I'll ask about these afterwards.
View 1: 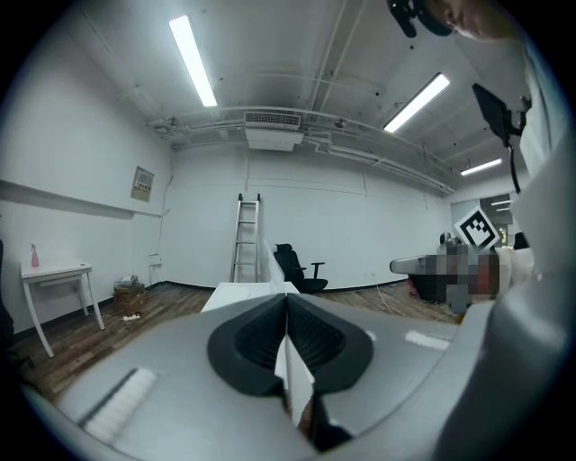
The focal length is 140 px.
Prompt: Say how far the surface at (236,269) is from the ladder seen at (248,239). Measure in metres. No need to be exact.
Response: 0.6 m

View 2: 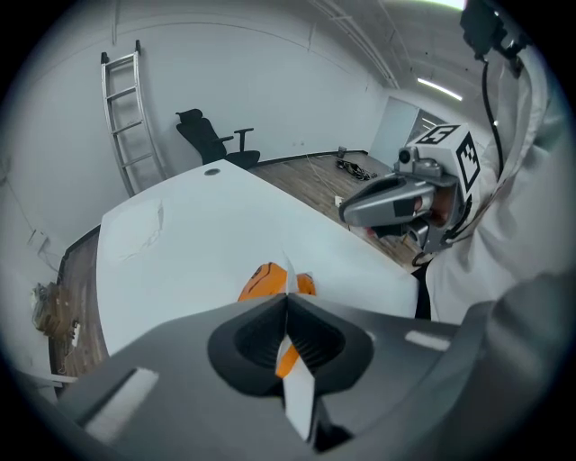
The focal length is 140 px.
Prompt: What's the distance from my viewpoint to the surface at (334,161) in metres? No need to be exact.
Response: 2.8 m

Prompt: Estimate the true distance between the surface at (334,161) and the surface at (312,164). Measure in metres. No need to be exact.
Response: 0.7 m

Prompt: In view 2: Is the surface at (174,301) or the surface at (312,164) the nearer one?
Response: the surface at (174,301)

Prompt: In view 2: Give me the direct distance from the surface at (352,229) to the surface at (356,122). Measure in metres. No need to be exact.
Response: 3.2 m

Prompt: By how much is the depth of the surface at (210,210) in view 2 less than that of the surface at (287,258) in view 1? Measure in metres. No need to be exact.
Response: 1.8 m

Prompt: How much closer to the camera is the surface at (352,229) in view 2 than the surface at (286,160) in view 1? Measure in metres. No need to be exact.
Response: 1.0 m

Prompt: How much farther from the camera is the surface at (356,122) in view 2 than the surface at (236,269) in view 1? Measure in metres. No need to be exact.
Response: 0.4 m

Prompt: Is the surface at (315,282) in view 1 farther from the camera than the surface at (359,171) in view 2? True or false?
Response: false

